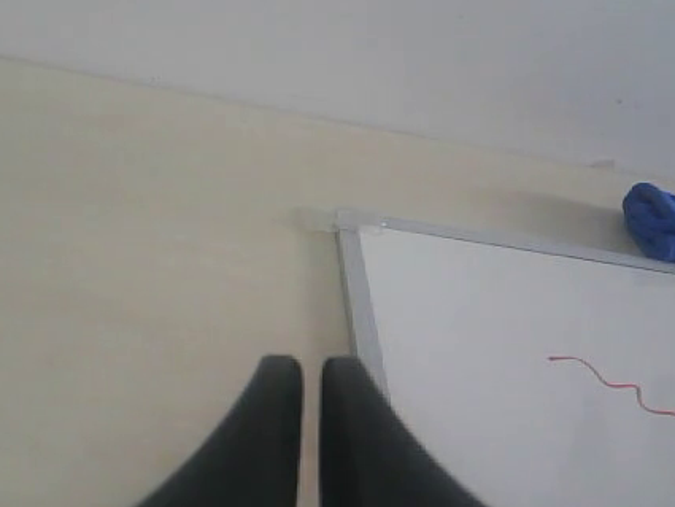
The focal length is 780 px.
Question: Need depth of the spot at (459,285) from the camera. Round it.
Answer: 50 centimeters

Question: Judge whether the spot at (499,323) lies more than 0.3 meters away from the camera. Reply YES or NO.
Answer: YES

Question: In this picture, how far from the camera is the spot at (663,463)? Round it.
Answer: 40 centimeters

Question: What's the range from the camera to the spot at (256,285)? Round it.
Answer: 46 centimeters

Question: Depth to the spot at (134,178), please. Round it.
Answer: 53 centimeters

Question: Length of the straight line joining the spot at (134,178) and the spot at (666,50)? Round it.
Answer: 46 centimeters

